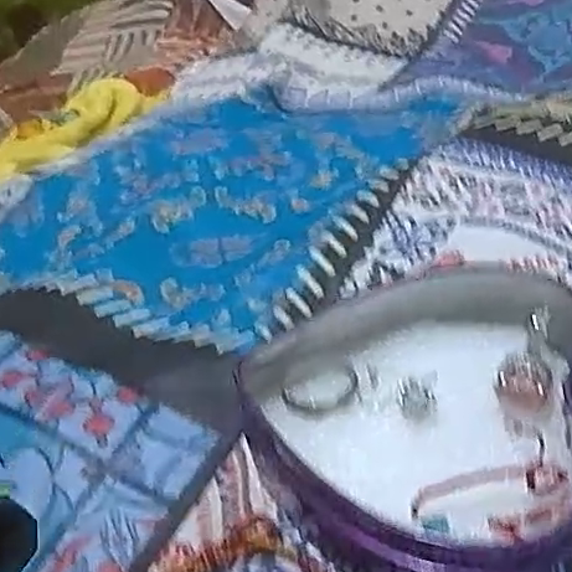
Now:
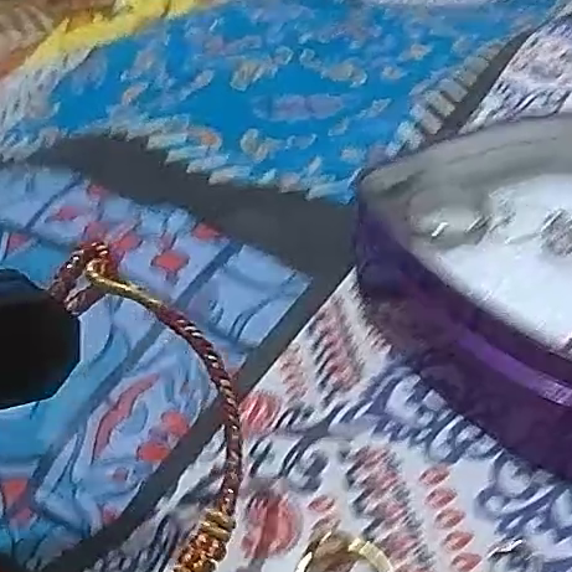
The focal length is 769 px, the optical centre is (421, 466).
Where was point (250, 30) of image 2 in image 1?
[170, 167]
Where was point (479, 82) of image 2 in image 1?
[370, 219]
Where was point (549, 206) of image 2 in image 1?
[406, 370]
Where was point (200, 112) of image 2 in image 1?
[123, 264]
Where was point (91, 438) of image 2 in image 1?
out of view
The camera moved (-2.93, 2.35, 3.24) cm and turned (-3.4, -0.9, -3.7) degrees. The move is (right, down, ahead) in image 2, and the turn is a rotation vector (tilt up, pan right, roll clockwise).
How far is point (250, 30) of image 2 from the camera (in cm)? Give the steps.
Match in image 1: (170, 167)
Lens distortion: too large to triangulate
Estimated depth ~ 30.3 cm
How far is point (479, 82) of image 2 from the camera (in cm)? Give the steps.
Match in image 1: (370, 219)
Lens distortion: too large to triangulate
Estimated depth ~ 25.6 cm
